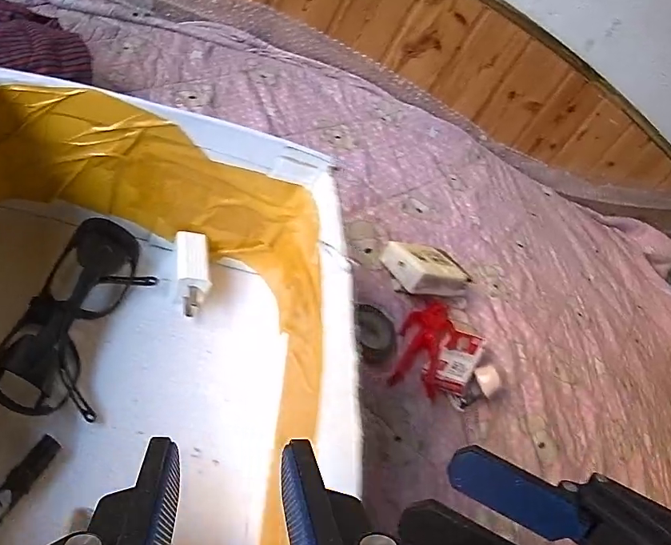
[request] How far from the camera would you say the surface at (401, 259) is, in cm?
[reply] 43.7 cm
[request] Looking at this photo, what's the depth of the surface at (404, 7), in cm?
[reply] 62.1 cm
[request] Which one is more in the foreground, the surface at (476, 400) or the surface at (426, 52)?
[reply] the surface at (476, 400)
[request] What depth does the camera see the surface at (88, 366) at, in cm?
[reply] 26.7 cm
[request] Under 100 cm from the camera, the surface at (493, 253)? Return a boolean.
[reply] true
